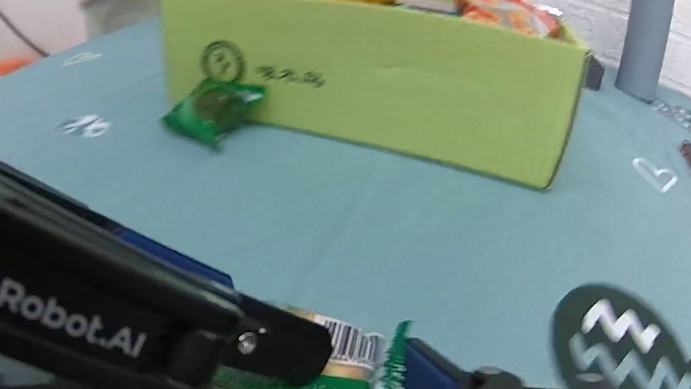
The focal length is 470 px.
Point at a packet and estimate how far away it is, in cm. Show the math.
Pixel: (215, 108)
Endpoints: (195, 88), (236, 127)
Apparent size = √((236 − 195)² + (127 − 88)²) = 57 px
True size ≈ 3.8 cm
Depth = focal length × true size ÷ apparent size = 470 × 3.8 ÷ 57 = 31.3 cm
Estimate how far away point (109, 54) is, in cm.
50.4
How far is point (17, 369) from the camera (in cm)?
15.7
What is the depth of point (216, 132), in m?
0.29
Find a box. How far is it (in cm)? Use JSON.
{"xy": [427, 82], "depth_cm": 24.8}
